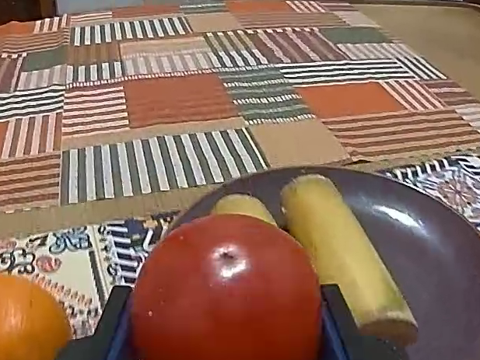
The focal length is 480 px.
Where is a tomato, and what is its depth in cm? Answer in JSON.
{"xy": [225, 298], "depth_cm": 9.5}
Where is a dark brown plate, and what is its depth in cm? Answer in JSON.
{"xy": [445, 270], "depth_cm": 25.6}
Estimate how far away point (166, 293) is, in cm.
9.9
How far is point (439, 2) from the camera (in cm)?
147.7
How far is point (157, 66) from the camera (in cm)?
92.8
